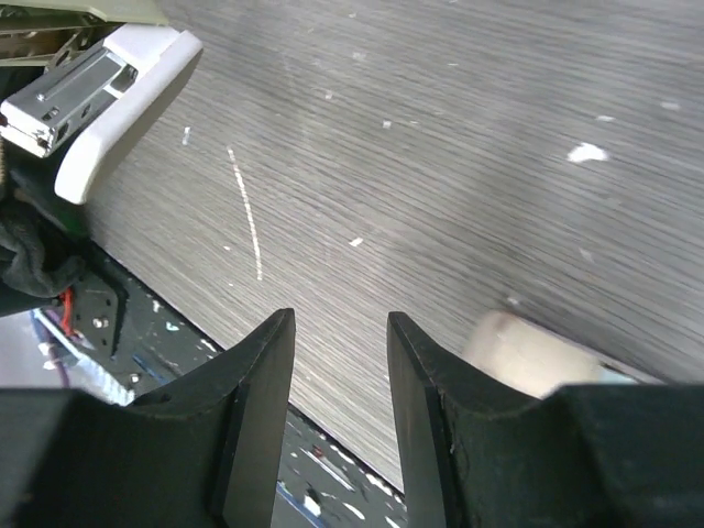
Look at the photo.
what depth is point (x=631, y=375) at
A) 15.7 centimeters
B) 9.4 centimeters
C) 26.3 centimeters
A
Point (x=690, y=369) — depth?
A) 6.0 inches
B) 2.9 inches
A
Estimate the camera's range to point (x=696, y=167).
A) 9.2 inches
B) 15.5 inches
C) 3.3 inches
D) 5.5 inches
D
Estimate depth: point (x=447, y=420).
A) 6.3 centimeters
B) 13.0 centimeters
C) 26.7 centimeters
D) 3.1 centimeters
A
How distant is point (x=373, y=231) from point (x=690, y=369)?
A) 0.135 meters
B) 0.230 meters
A
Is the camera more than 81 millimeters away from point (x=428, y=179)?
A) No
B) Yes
B
